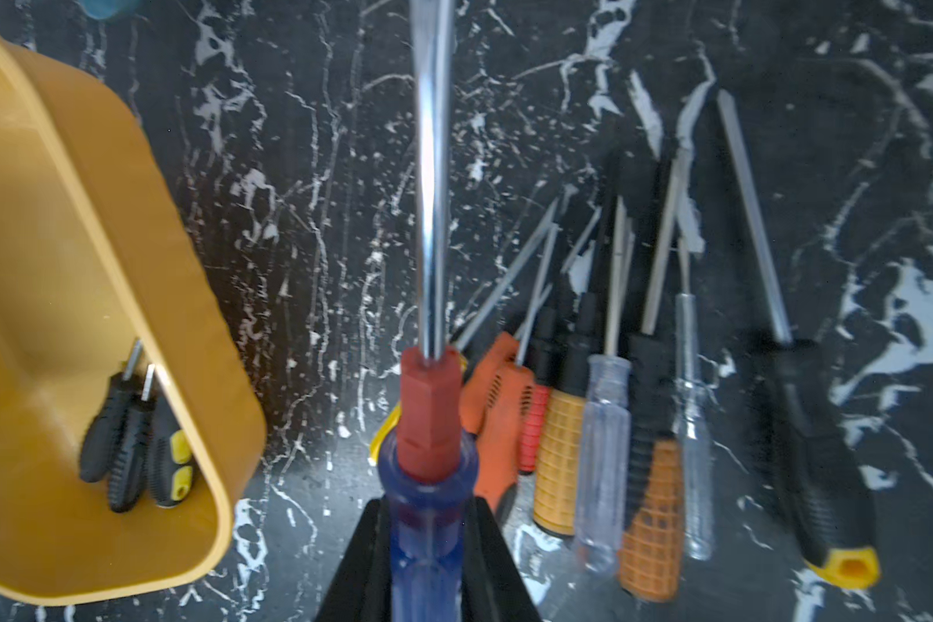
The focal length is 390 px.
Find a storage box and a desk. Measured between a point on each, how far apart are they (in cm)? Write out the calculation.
Storage box: pixel (99, 183), depth ≈ 14.9 cm
Desk: pixel (311, 122), depth ≈ 22.1 cm
Difference across the image ≈ 7.8 cm
Depth difference = 22.1 − 14.9 = 7.2 cm
Total distance = √(difference across the image² + depth difference²) = √(7.8² + 7.2²) = 10.6 cm
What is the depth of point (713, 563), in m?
0.179
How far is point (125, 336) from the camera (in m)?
0.240
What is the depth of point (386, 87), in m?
0.208
